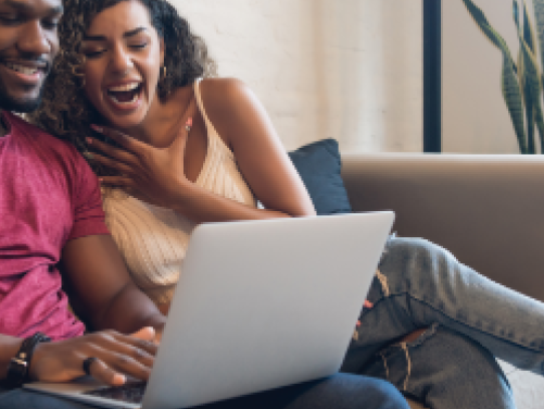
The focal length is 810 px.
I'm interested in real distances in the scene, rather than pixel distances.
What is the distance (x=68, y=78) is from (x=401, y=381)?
0.81 m

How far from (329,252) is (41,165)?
576mm

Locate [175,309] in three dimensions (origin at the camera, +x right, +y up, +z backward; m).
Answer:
(-0.10, -0.11, -0.82)

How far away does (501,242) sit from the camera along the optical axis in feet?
6.34

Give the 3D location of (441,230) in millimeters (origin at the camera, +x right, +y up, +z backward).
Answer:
(404, -61, -2002)

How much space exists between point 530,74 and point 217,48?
1.01 meters

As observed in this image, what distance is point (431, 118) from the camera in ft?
10.3

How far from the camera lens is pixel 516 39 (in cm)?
296

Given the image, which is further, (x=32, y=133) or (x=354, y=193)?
(x=354, y=193)

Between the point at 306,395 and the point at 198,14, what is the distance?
4.58 feet

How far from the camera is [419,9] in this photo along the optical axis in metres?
3.15

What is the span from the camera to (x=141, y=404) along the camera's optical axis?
0.87 meters

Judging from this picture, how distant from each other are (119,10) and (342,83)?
53.8 inches

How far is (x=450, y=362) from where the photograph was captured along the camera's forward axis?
137cm

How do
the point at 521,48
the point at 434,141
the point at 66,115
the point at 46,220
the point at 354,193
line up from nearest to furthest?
the point at 46,220 → the point at 66,115 → the point at 354,193 → the point at 521,48 → the point at 434,141

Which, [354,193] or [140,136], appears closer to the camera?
[140,136]

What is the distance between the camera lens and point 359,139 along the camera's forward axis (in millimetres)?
2901

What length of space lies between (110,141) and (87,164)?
0.60ft

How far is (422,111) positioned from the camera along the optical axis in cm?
318

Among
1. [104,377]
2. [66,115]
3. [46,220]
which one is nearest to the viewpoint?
[104,377]

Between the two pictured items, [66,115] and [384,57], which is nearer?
[66,115]

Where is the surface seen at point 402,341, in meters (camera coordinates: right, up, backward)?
(0.22, -0.23, -1.43)

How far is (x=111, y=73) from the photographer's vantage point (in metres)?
1.52
